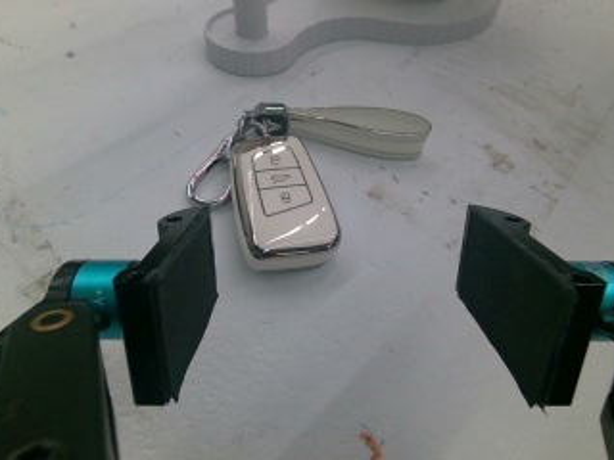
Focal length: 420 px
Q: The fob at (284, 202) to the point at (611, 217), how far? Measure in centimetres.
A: 16.4 cm
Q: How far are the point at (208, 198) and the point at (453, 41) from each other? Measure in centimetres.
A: 21.2 cm
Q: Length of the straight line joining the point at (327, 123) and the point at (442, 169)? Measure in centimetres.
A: 6.5 cm
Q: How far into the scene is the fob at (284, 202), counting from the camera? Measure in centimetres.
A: 17.3 cm
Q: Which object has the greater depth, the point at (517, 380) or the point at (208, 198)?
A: the point at (208, 198)
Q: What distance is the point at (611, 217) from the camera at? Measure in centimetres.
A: 20.8 cm
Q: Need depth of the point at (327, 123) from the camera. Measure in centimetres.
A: 21.1 cm
